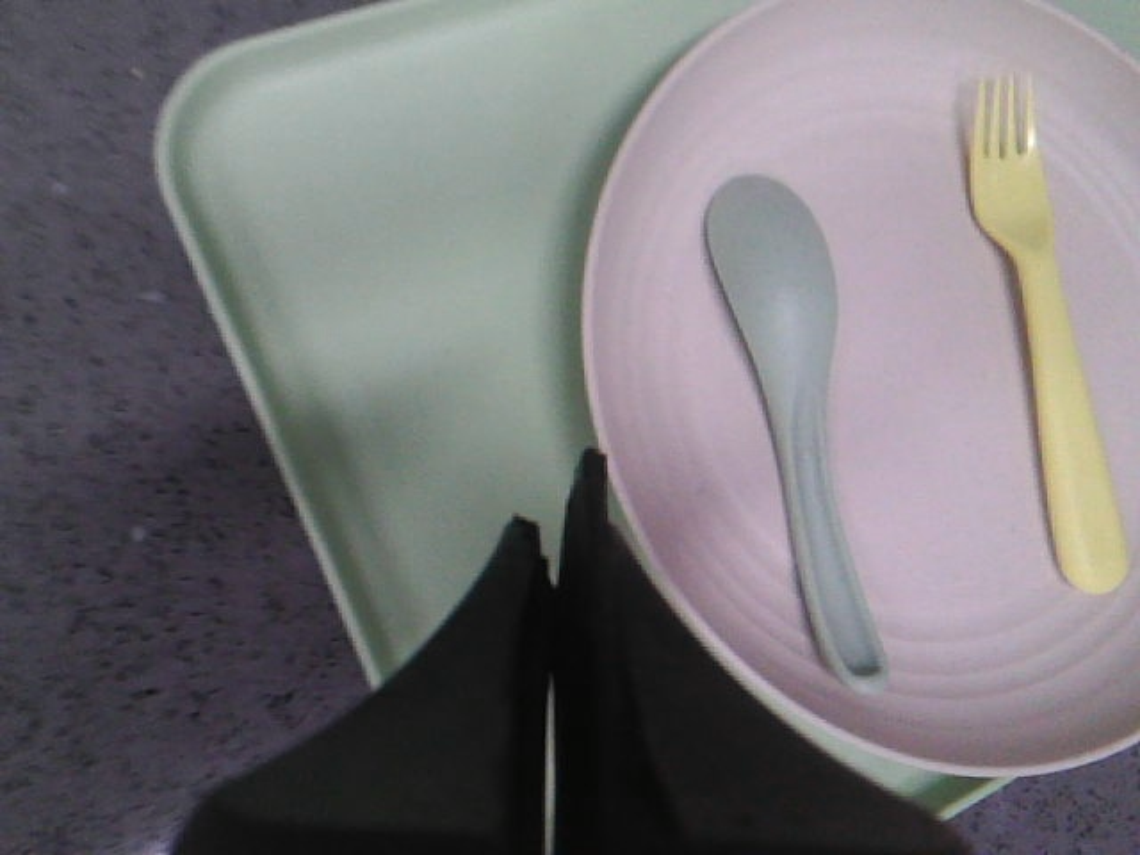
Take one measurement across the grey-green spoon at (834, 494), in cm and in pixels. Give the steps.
True size ≈ 15.1 cm
Edges: (748, 174), (885, 683)
Size in pixels = √((885 − 748)² + (683 − 174)²) = 527 px
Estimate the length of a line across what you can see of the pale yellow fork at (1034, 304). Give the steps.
True size ≈ 16.2 cm
Edges: (988, 80), (1094, 591)
Size in pixels = √((1094 − 988)² + (591 − 80)²) = 522 px
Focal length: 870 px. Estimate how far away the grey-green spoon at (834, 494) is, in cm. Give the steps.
Distance from the camera = focal length × true size / size in pixels = 870 × 15.1 / 527 = 24.9 cm
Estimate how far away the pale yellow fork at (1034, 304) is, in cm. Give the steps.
Distance from the camera = focal length × true size / size in pixels = 870 × 16.2 / 522 = 27.0 cm
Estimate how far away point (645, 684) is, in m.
0.079
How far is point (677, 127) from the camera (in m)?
0.250
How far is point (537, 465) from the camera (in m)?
0.246
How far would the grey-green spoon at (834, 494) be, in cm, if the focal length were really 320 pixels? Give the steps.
Distance from the camera = focal length × true size / size in pixels = 320 × 15.1 / 527 = 9.2 cm
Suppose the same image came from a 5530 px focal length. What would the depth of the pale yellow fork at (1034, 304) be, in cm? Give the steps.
Distance from the camera = focal length × true size / size in pixels = 5530 × 16.2 / 522 = 171.6 cm
